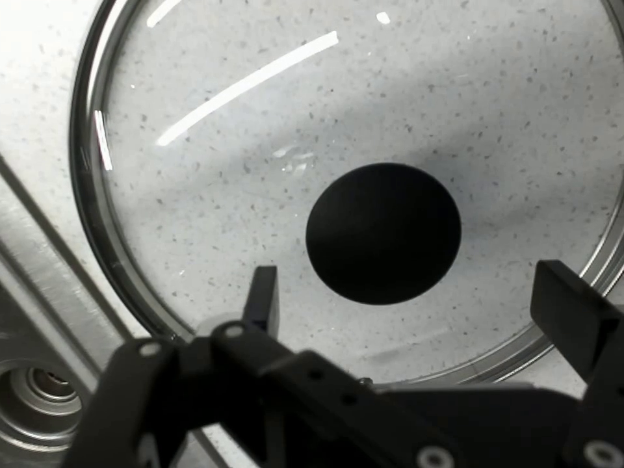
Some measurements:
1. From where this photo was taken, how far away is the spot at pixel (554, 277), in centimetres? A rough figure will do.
15 centimetres
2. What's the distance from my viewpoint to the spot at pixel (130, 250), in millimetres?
252 millimetres
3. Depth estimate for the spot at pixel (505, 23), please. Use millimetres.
207 millimetres
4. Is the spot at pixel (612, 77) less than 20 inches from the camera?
Yes
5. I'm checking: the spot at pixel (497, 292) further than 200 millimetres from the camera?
Yes
